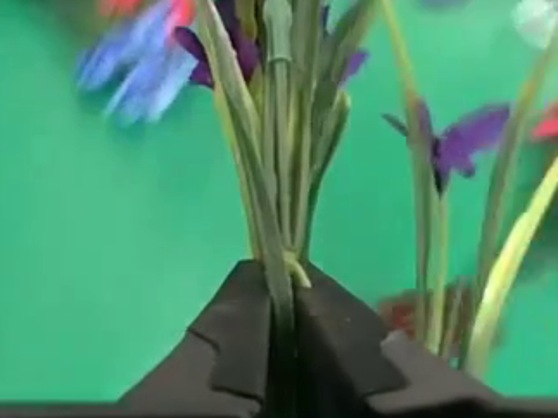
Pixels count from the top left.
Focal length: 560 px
Tell me how far into the scene the surface at (467, 380) sits, measured from the camera. Measure in inches.
Answer:
It's roughly 2.7 inches from the lens.
The surface at (170, 178) — depth, in inches?
Answer:
Estimated at 15.5 inches.
Would you say the surface at (37, 185) or the surface at (265, 311) is farther from the camera?
Answer:
The surface at (37, 185) sits farther back.
Compute the norm of the vector from the surface at (168, 161) to the surface at (170, 178). Measure in inches.
Answer:
Looks like 0.6 inches.
Estimate the distance between the camera and the surface at (168, 161). Measure in inches.
Answer:
Around 15.7 inches.
i need the depth for the surface at (66, 201)
Measure in inches.
Answer:
It's about 14.1 inches away.
how far between the surface at (37, 185) and the surface at (33, 95)
Measure in inches.
Answer:
Just about 2.8 inches.
Let me know the depth of the surface at (33, 95). Measure in inches.
Answer:
It's 14.9 inches away.
